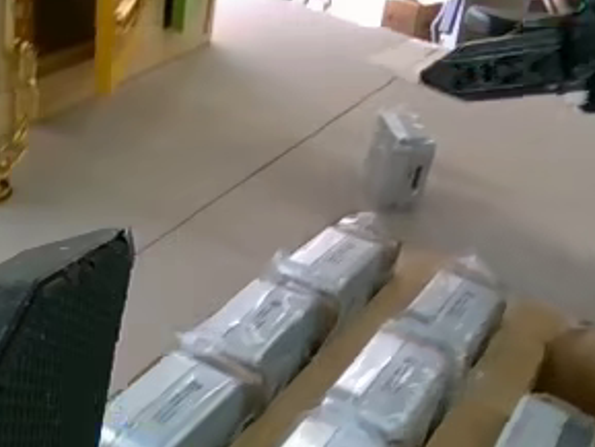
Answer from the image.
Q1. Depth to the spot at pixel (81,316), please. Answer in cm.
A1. 8.6 cm.

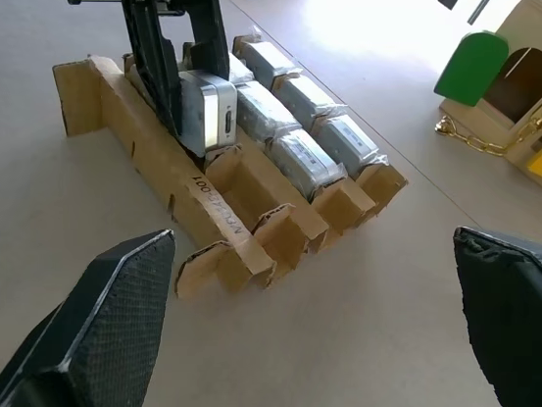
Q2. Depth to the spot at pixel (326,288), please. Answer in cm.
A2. 24.9 cm.

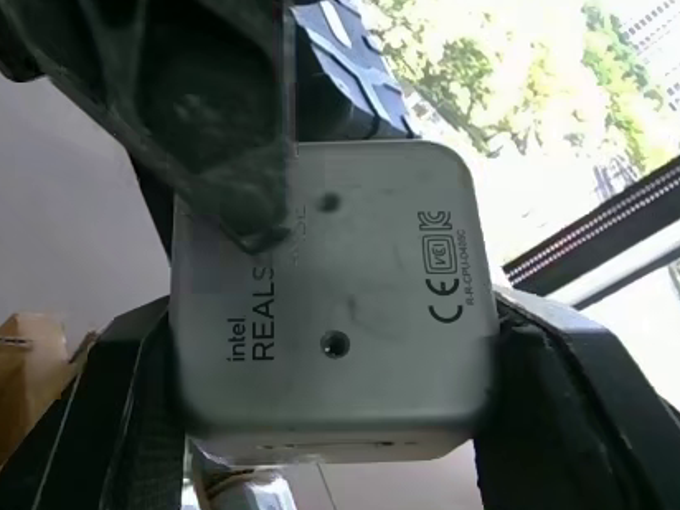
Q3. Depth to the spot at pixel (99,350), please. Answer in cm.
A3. 7.5 cm.

